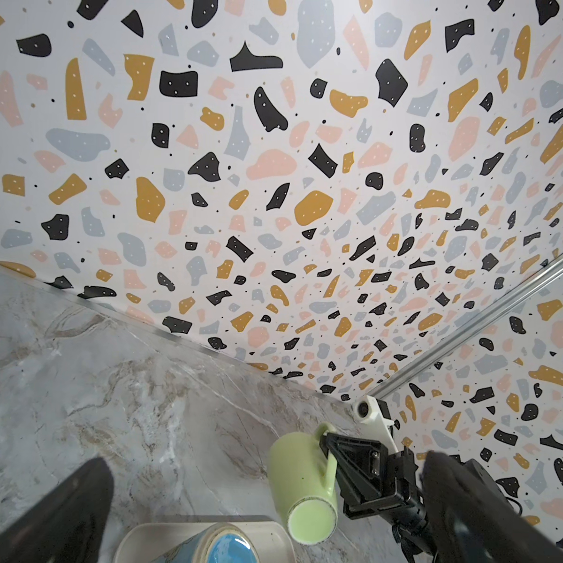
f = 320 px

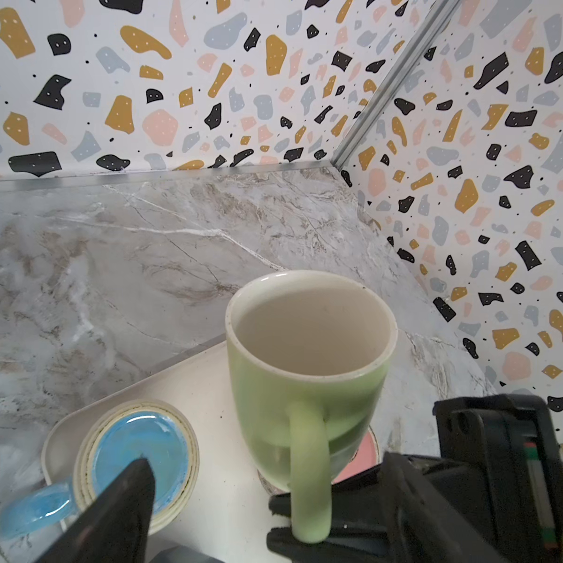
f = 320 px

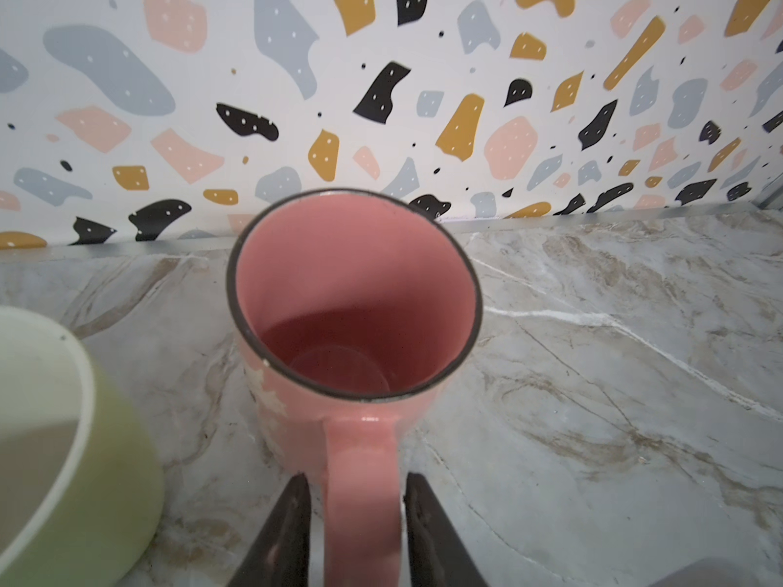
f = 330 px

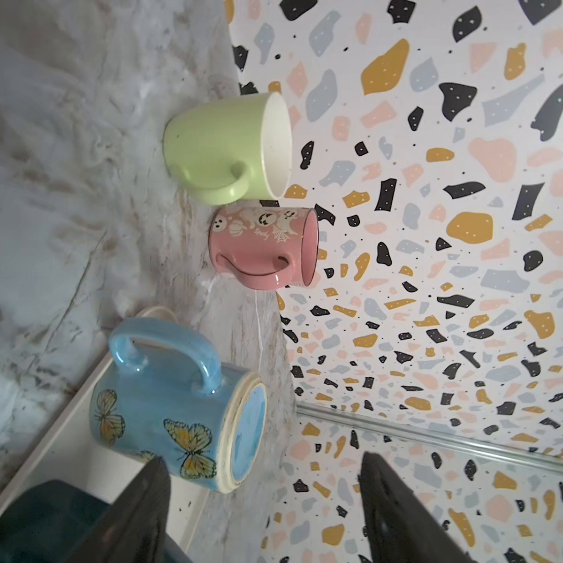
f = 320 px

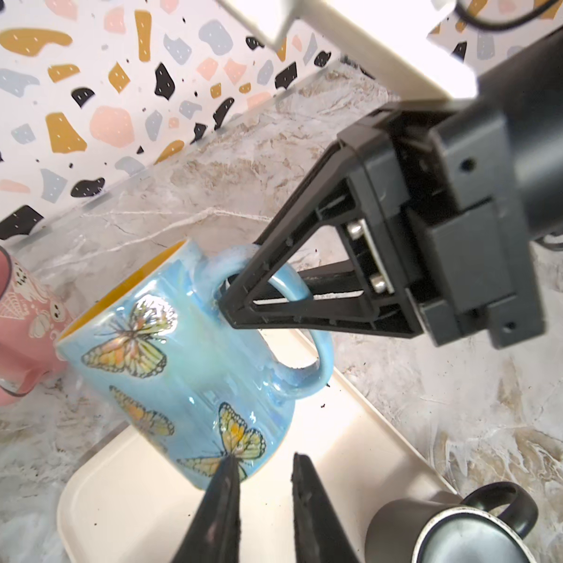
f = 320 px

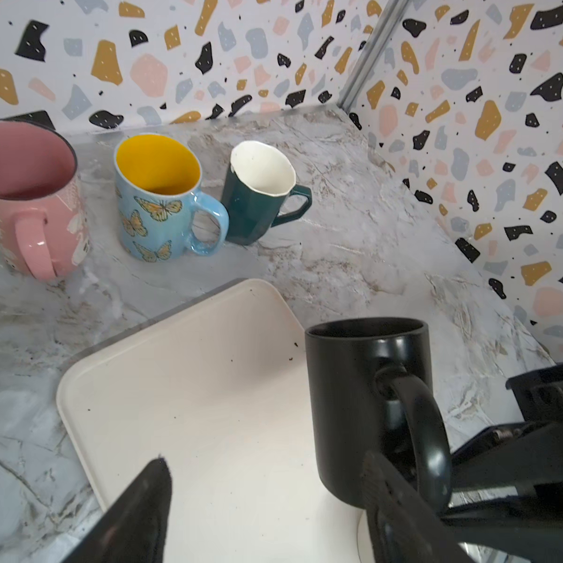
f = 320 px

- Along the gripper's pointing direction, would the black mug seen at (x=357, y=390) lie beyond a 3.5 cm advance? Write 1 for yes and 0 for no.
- 1
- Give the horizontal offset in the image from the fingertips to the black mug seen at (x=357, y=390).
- 5.2 cm to the right
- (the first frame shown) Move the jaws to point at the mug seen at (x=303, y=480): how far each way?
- 4.3 cm to the right and 24.9 cm down
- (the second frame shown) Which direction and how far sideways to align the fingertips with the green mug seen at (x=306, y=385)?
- 1.6 cm to the right
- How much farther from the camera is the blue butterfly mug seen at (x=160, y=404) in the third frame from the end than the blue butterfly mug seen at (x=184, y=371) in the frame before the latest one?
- 7.6 cm
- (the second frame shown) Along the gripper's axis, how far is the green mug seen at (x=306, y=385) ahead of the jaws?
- 3.4 cm
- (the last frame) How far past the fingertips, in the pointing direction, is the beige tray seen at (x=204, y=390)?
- 20.7 cm
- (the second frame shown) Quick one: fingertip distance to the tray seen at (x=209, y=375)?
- 31.0 cm
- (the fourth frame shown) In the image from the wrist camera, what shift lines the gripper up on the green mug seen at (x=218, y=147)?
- 3.8 cm to the left and 7.3 cm up
